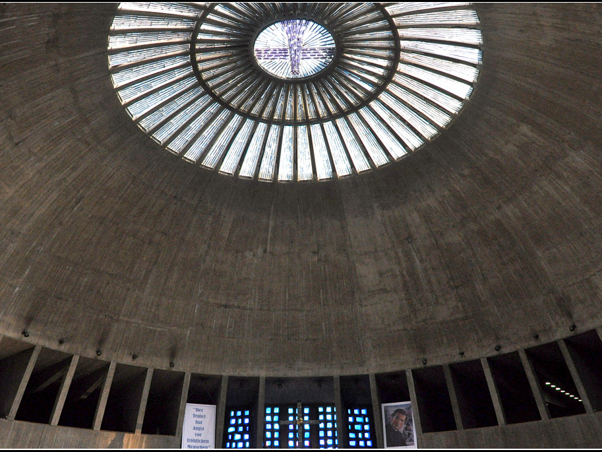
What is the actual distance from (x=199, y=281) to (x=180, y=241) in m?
1.88

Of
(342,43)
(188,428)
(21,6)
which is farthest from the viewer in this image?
(188,428)

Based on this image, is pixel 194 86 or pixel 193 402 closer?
pixel 194 86

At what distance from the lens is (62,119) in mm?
17517

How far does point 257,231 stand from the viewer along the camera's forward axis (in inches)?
875

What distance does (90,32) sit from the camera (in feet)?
51.8

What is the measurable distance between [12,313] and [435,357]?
1587 centimetres

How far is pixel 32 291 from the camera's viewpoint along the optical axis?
19.3 m

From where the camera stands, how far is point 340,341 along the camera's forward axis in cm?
2289

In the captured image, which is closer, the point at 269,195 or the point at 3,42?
the point at 3,42

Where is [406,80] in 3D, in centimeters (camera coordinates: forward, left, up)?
(1924, -372, 513)

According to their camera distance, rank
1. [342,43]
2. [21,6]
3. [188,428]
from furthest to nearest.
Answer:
[188,428]
[342,43]
[21,6]

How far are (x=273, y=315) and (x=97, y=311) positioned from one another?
697 cm

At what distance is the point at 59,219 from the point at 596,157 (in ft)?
59.8

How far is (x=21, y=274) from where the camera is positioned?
18935 millimetres

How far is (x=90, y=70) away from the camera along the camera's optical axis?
1686 centimetres

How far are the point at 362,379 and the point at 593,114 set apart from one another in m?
13.2

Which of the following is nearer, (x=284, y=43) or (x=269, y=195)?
(x=284, y=43)

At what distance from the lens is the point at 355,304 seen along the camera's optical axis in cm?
2274

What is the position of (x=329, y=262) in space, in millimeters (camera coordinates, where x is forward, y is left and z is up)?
(22627, -1174, -1503)

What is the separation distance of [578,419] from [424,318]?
638cm

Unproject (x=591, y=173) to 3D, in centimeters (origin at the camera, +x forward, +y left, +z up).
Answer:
(1797, -954, 171)

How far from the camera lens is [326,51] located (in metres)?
18.5
